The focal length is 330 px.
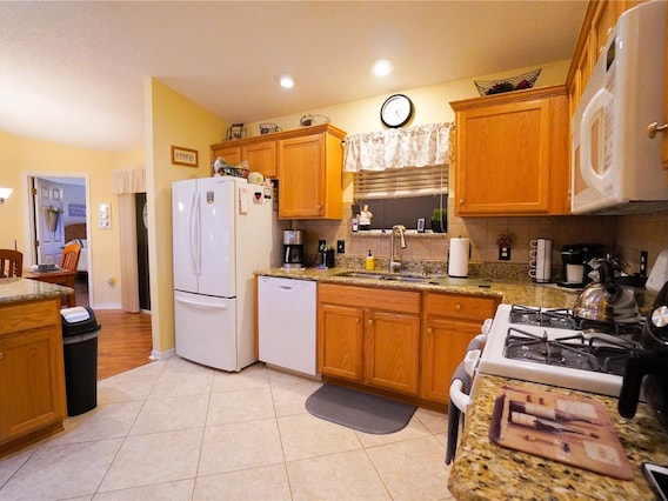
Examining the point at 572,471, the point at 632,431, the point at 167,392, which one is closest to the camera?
the point at 572,471

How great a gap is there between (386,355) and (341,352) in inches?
14.1

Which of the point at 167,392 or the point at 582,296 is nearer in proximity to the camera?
the point at 582,296

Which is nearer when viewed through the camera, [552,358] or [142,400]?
[552,358]

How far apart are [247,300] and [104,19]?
2.26 meters

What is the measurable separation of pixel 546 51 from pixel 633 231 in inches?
52.7

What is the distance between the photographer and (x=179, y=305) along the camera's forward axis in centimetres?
308

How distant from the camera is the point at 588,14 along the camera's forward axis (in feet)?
4.96

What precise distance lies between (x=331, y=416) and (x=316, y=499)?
667 millimetres

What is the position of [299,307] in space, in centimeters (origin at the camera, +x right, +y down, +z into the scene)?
(-28, 46, 267)

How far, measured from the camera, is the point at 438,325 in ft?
7.06

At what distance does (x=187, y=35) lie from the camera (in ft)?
7.81

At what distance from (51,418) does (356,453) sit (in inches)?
70.2

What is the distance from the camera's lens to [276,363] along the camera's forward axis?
2818 millimetres

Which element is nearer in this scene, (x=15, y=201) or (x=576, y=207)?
(x=576, y=207)

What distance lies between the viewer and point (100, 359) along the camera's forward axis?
317 cm

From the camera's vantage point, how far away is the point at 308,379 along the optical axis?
2743 millimetres

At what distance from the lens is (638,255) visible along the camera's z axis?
1739 mm

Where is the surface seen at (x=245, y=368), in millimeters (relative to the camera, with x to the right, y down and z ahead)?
(-791, 1055, 2931)

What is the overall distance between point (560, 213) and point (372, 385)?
173 cm

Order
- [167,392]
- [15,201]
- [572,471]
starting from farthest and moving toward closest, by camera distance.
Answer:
[15,201] → [167,392] → [572,471]

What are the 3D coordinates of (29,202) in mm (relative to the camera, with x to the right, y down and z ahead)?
(-4125, -646, 4492)

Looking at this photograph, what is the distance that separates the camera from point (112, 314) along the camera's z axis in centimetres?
477
